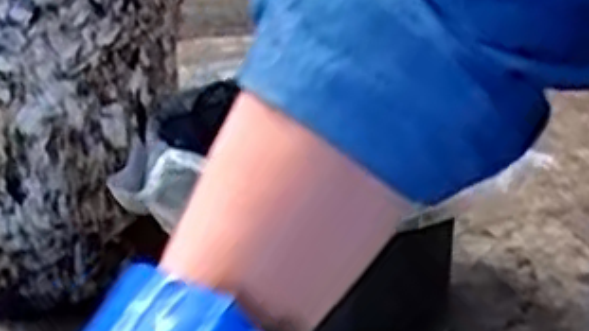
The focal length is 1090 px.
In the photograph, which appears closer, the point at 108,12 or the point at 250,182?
the point at 250,182

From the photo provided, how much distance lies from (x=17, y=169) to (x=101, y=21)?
144 mm

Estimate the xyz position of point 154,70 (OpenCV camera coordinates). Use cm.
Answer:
(-12.4, -8.4, 95.5)

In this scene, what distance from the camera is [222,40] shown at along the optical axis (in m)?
1.573

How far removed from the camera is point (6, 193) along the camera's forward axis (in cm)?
91.1

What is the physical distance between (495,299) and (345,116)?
63.7 cm

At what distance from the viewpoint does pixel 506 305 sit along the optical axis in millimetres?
978

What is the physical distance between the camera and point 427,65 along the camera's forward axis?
38.3 cm

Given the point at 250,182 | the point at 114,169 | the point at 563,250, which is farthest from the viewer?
the point at 563,250

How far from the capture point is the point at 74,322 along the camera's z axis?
965 millimetres

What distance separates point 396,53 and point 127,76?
22.35 inches

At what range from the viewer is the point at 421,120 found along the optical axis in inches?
15.48

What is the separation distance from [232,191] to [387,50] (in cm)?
7.6

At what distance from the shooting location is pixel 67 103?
89.3cm

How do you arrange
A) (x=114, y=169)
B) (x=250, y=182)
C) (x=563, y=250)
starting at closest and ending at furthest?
1. (x=250, y=182)
2. (x=114, y=169)
3. (x=563, y=250)

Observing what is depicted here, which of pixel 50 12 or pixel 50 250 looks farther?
pixel 50 250

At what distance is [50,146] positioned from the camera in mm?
903

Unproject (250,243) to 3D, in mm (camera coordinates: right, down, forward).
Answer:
(-16, 28, 391)

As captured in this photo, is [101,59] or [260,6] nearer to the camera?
[260,6]

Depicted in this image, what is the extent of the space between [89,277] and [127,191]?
0.118 m

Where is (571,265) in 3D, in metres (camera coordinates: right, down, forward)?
(0.271, 0.098, 1.076)

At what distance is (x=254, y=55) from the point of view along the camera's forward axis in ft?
1.334

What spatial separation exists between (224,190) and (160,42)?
57.2cm
